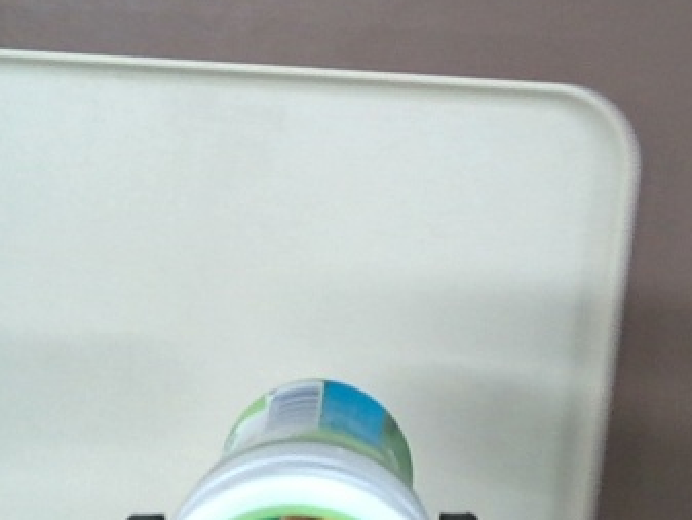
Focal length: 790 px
Question: What distance separates the point at (x=163, y=424) from the camera? Answer in a sentence.
Answer: Looking through the camera, the point at (x=163, y=424) is about 0.367 metres away.

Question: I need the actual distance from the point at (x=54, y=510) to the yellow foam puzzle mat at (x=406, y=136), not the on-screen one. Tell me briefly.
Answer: I can't spot any yellow foam puzzle mat.

Question: depth of the point at (x=261, y=1)
Answer in a sentence.
Answer: The camera is separated from the point at (x=261, y=1) by 0.335 metres.

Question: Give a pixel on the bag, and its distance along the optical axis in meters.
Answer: No bag in view, so I can't say.

